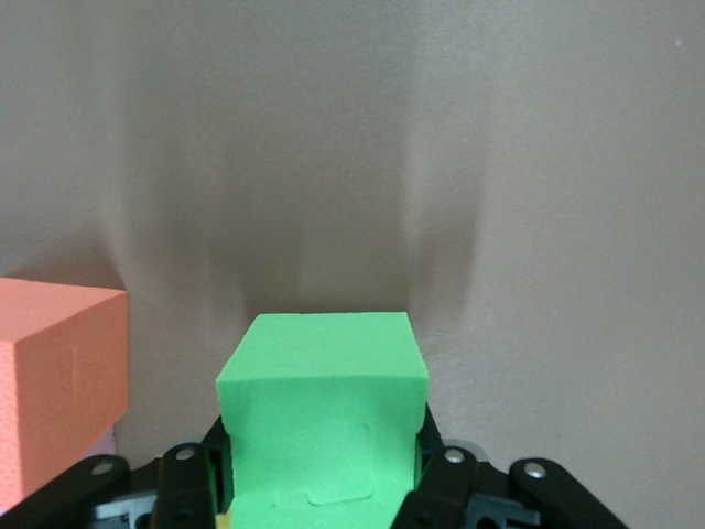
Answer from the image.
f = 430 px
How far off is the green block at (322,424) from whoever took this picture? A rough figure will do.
About 12 centimeters from the camera.
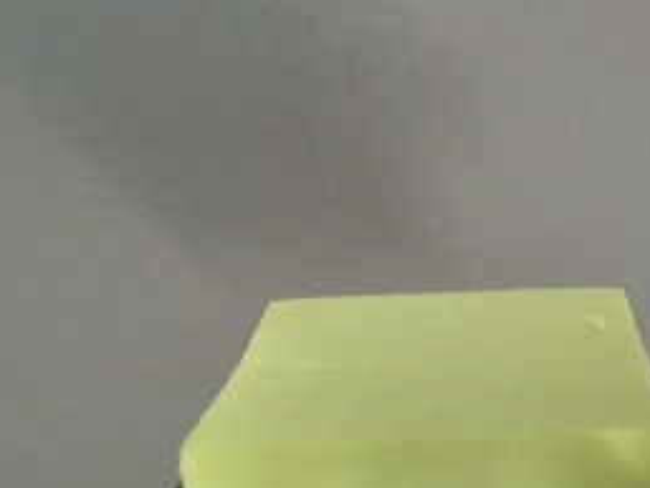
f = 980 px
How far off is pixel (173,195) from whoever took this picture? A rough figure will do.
About 32 centimeters from the camera.
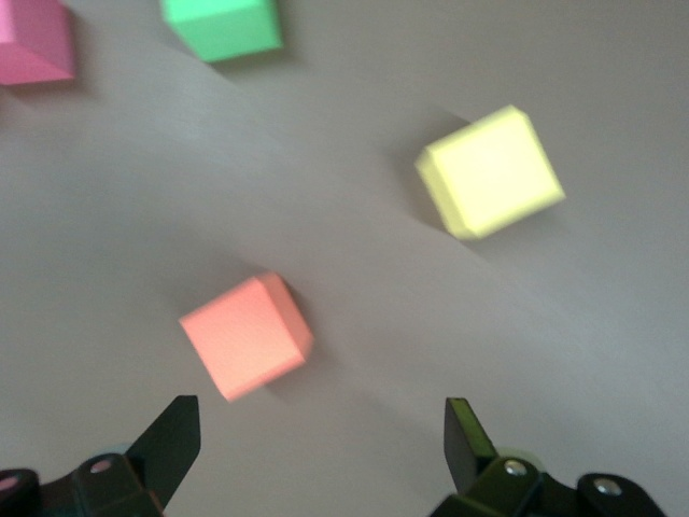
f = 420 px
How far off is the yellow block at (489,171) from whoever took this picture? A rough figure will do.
About 27 centimeters from the camera.
